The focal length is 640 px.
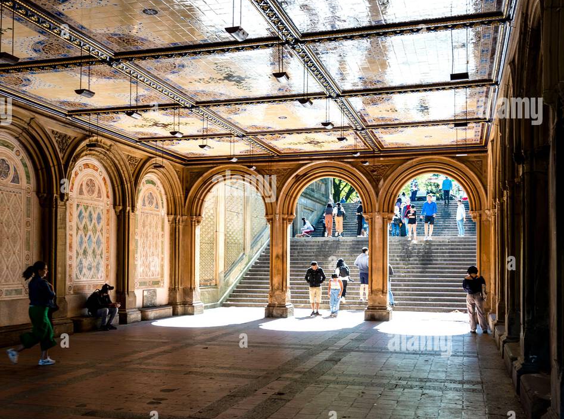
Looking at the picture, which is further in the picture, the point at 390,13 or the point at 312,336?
the point at 312,336

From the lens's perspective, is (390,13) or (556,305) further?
(390,13)

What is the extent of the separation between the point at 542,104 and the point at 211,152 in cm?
1233

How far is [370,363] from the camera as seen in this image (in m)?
9.97

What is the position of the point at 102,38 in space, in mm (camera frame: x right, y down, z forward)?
(-2507, -2386, 8847)

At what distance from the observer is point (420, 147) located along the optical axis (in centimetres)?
1729

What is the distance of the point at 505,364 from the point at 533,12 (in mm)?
5353

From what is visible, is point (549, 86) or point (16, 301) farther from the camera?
point (16, 301)

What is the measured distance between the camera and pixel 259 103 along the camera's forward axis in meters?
12.4

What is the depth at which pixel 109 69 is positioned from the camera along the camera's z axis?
1021 cm

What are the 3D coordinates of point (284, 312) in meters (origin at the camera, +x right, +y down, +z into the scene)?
(0.08, 2.86, 17.86)

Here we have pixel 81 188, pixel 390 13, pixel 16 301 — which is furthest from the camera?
pixel 81 188

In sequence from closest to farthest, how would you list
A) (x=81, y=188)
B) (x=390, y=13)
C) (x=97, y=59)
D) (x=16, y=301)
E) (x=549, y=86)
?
1. (x=549, y=86)
2. (x=390, y=13)
3. (x=97, y=59)
4. (x=16, y=301)
5. (x=81, y=188)

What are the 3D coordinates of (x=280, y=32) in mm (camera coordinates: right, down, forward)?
(-28, -2367, 8595)

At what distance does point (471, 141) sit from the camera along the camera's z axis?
651 inches

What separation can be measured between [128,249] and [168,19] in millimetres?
9218

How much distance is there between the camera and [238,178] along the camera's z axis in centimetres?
1932

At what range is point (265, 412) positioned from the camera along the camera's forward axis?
674 centimetres

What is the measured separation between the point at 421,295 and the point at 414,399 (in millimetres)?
12822

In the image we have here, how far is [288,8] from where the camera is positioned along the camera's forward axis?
7.79 meters

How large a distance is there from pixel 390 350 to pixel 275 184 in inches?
332

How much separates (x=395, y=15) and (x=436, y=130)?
733cm

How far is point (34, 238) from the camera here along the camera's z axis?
42.4 feet
